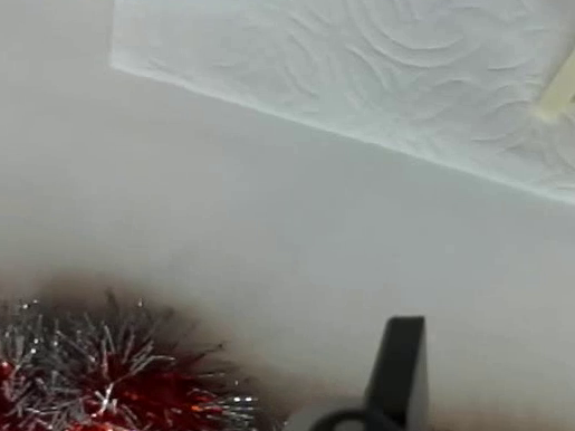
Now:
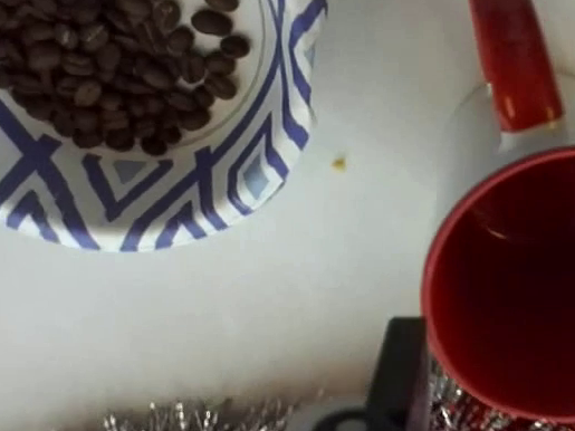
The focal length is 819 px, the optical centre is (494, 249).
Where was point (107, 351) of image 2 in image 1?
out of view
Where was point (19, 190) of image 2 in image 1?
out of view
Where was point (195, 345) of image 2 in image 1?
out of view
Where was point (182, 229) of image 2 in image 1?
out of view
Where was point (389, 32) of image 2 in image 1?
out of view
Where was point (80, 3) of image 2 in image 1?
out of view
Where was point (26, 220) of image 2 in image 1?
out of view
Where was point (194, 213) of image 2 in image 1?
out of view
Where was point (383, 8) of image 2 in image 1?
out of view
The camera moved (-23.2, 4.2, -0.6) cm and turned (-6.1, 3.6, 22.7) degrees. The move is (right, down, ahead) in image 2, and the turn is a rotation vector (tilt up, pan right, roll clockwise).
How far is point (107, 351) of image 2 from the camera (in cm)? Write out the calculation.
Match in image 1: out of view, so can't triangulate
Depth by eye ≈ 35.3 cm
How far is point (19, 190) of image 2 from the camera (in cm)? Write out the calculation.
Match in image 1: out of view, so can't triangulate
Depth by eye ≈ 28.5 cm
